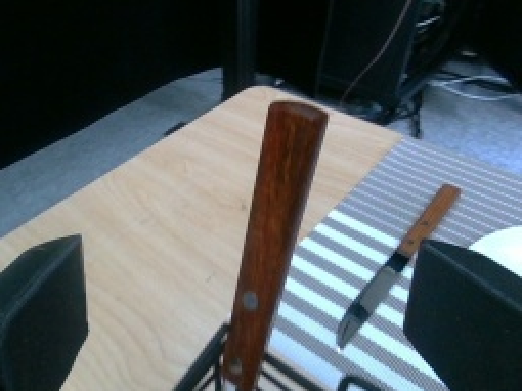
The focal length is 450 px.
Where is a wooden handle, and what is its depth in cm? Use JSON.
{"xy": [293, 132], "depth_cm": 11.7}
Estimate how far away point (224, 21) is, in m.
1.36
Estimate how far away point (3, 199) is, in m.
1.41
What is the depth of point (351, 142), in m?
0.47
